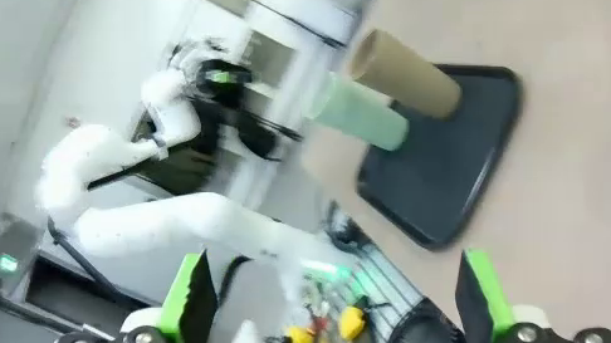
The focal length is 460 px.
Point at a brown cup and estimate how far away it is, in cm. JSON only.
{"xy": [385, 64], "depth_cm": 60.7}
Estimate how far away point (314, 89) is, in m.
4.577
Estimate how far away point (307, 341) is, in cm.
94.3
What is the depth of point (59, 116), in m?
3.945
